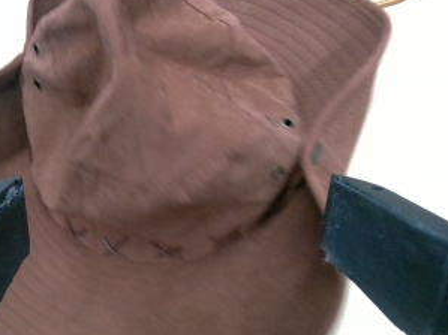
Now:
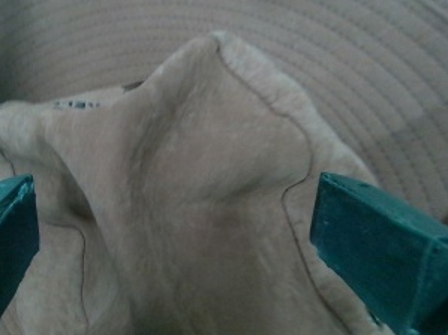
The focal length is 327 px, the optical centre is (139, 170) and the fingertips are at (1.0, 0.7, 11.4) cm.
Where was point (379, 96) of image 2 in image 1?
[301, 47]
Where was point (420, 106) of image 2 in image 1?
[326, 50]
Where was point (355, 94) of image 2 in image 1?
[286, 48]
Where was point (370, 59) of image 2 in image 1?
[295, 26]
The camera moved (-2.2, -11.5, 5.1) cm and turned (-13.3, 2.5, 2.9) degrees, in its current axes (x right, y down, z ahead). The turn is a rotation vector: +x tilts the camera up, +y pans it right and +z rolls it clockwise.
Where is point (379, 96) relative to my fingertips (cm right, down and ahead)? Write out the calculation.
Match in image 1: (301, 47)
Lens distortion: small
With the camera's turn undone = (301, 47) rotated by (13.3, -2.5, -2.9) degrees = (294, -55)
Parallax in y = -55 − 96 = -151 px
Pixels from centre = -55 − 170 = -225 px
Depth = (focal length × move down − pixels from centre × move ahead) / parallax = (327 × (-11.5) − (-225) × 5.1) / (-151) = (-3760.5 − (-1147.5)) / (-151) = -2613 / (-151) = 17.3 cm
Right of the camera ≈ 12.9 cm
Down from the camera ≈ -4.0 cm
From the fingertips = (right, down, depth) − fingertips = (12.9, -4.0, 17.3) − (1.0, 0.7, 11.4) = (11.9, -4.7, 5.9) cm
Between the fingers? no
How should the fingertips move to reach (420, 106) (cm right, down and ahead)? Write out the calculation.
Match in image 1: (326, 50)
Lens distortion: small
With the camera's turn undone = (326, 50) rotated by (13.3, -2.5, -2.9) degrees = (321, -52)
Parallax in y = -52 − 106 = -158 px
Pixels from centre = -52 − 170 = -222 px
Depth = (focal length × move down − pixels from centre × move ahead) / parallax = (327 × (-11.5) − (-222) × 5.1) / (-158) = (-3760.5 − (-1132.2)) / (-158) = -2628.3 / (-158) = 16.6 cm
Right of the camera = (x − centre x) × depth / focal length = (420 − 139) × 16.6 / 327 = 14.3 cm
Down from the camera = (y − centre y) × depth / focal length = (106 − 170) × 16.6 / 327 = -3.2 cm
From the fingertips = (right, down, depth) − fingertips = (14.3, -3.2, 16.6) − (1.0, 0.7, 11.4) = (13.3, -3.9, 5.2) cm
Between the fingers? no
